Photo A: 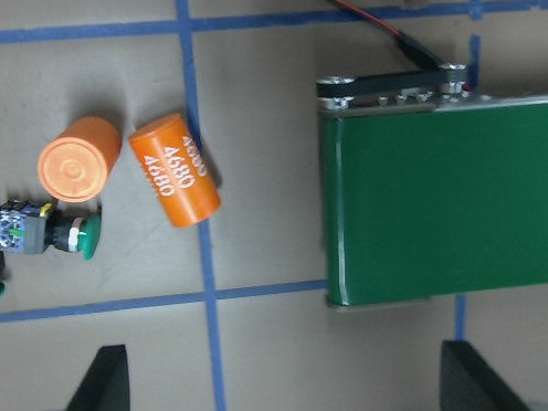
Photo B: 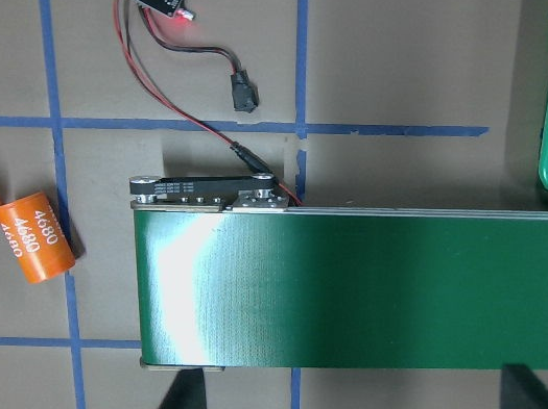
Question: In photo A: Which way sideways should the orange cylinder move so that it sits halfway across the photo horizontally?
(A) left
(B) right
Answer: B

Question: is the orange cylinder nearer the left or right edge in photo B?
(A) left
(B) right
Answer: A

